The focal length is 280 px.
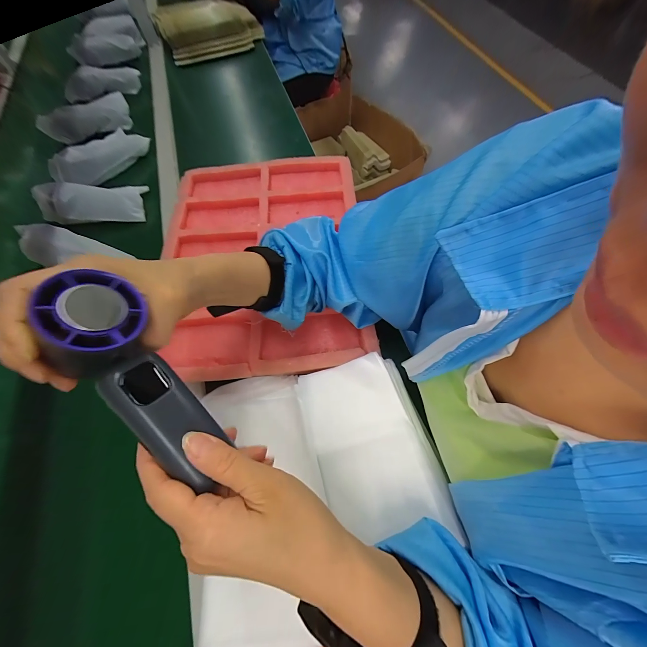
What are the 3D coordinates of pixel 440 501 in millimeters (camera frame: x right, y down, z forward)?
(126, 191, 301)

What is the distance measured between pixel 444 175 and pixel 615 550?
250mm

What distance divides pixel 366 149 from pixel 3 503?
142.0cm

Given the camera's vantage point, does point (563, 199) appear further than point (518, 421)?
No

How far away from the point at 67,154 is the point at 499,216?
0.76 m

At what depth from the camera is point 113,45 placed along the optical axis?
0.76 m

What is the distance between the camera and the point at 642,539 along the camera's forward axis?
118 millimetres

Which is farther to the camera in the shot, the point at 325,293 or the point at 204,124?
the point at 204,124

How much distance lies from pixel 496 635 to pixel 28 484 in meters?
0.68

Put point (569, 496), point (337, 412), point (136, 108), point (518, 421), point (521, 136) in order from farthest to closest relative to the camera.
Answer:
point (136, 108) → point (337, 412) → point (518, 421) → point (521, 136) → point (569, 496)

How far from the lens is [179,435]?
17.7cm

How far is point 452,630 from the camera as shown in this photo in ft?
0.66

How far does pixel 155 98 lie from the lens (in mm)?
683

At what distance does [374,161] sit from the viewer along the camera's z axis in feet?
3.78

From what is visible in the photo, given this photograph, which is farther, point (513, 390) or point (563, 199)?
point (513, 390)

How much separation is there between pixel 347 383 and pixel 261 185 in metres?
0.41

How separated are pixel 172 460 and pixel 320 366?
22.4cm

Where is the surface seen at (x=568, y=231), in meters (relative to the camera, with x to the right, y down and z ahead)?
(0.144, -0.054, 0.164)

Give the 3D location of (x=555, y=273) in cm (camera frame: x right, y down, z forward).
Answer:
(14.3, -3.1, 17.2)

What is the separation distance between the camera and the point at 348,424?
1.099 ft

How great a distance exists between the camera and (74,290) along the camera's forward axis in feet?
0.52

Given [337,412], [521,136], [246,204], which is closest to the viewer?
[521,136]

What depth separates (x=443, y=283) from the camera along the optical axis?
9.67 inches
